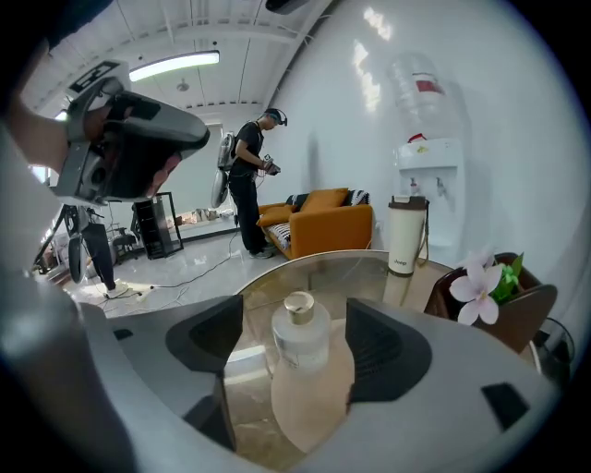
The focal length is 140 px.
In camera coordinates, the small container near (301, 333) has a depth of 4.7 inches.
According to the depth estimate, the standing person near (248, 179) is 54.0 inches from the camera.
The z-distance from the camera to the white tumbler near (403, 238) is 10.2 inches.
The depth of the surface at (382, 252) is 16.8 inches.
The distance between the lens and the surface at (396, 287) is 10.3 inches.
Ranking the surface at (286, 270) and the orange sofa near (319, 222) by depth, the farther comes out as the orange sofa near (319, 222).
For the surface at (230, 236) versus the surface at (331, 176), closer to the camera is the surface at (331, 176).
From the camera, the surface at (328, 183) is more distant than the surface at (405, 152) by 39.5 inches.
